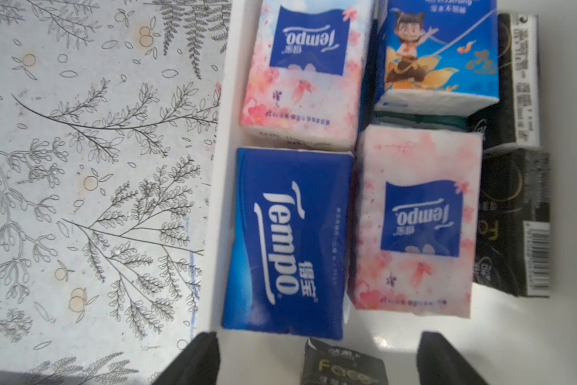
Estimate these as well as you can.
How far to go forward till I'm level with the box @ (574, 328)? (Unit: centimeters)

2.7 cm.

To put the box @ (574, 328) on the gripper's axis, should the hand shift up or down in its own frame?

Go down.

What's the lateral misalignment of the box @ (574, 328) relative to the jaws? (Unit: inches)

Probably 4.3 in to the right.

